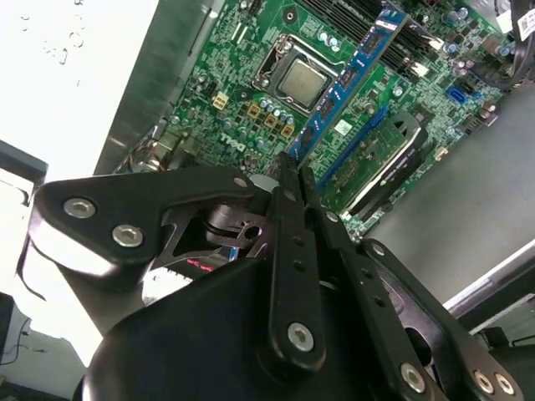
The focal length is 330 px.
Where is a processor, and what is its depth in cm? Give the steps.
Position in the image: (303, 79)
Endpoints: (286, 74), (319, 95)
Apparent size = √((319 − 286)² + (95 − 74)²) = 39 px
True size ≈ 3.5 cm
Depth = focal length × true size / apparent size = 330 × 3.5 / 39 = 29.6 cm
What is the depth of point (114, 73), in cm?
15.6
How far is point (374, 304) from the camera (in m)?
0.085
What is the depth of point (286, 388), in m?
0.062
